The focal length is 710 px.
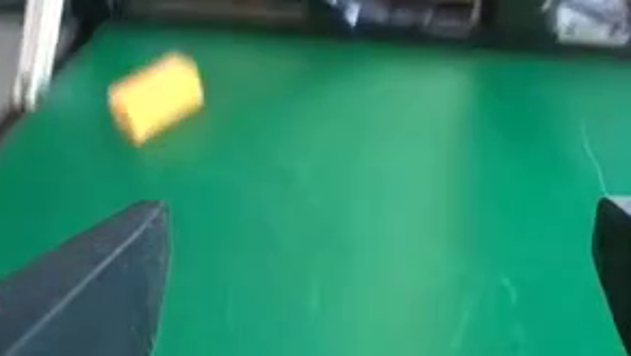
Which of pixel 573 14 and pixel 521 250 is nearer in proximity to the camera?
pixel 521 250

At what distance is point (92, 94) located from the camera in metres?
0.560

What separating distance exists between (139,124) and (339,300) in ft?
0.667

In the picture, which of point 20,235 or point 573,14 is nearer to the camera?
point 20,235

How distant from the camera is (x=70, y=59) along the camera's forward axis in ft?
1.968

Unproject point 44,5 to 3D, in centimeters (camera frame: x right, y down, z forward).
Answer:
(-21.6, -13.8, 55.8)

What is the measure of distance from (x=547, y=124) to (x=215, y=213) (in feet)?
0.758

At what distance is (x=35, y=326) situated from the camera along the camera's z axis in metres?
0.069

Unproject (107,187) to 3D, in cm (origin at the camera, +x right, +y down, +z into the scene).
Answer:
(-13.9, 0.6, 48.1)

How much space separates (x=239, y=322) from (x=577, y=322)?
0.179 meters

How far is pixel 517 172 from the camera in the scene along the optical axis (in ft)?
1.482

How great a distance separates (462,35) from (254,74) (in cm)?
16.7

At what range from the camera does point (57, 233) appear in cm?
45.5

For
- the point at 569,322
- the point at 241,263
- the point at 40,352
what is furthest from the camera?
the point at 241,263

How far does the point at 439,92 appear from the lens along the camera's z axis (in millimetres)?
519

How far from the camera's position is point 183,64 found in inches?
20.65

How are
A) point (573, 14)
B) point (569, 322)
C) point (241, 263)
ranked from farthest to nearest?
1. point (573, 14)
2. point (241, 263)
3. point (569, 322)

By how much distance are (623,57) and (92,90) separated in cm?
41.2

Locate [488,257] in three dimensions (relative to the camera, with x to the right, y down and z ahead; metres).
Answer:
(0.099, 0.045, 0.407)

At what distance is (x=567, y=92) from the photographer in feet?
1.653

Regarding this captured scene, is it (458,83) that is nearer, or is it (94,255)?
(94,255)

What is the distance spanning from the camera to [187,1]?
62.5 cm

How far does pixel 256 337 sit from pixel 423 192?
0.457ft
